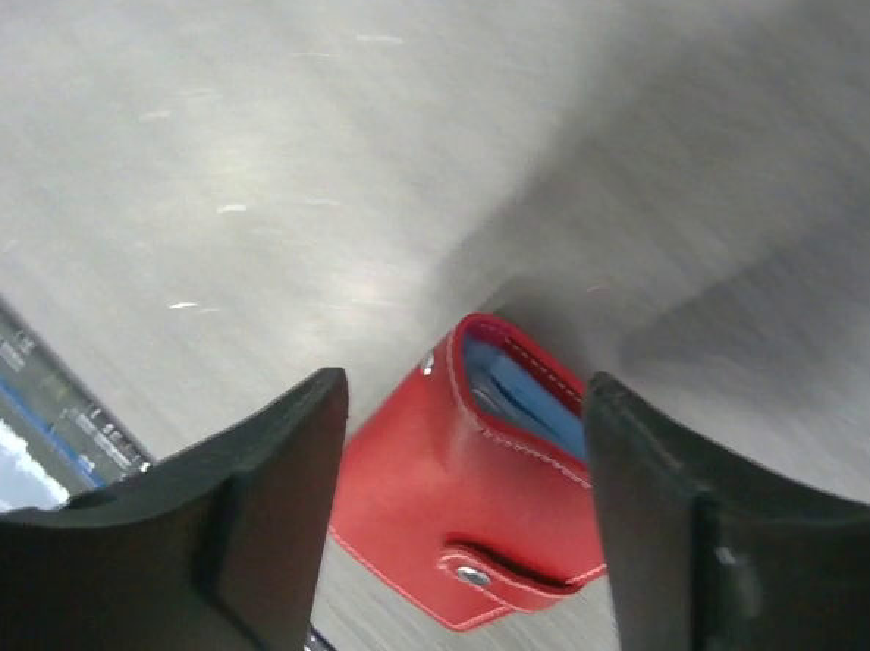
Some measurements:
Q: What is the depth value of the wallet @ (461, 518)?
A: 16.6 cm.
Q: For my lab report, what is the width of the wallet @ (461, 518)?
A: 7.2 cm.
